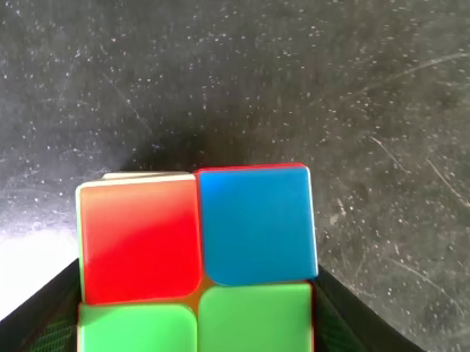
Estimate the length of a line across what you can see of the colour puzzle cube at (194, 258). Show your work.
Physical size ~ 5.6 cm
Edges: (80, 260), (316, 257)
Size in the image = sqrt((316 - 80)**2 + (260 - 257)**2) = 236 px
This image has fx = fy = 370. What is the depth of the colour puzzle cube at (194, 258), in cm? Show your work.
Distance from the camera = focal length * physical size / size in the image = 370 * 5.6 / 236 = 8.8 cm
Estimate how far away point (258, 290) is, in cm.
8.8
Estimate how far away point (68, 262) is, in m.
0.132
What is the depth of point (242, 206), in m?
0.090
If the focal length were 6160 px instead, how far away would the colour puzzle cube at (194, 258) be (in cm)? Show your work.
Distance from the camera = focal length * physical size / size in the image = 6160 * 5.6 / 236 = 146.2 cm
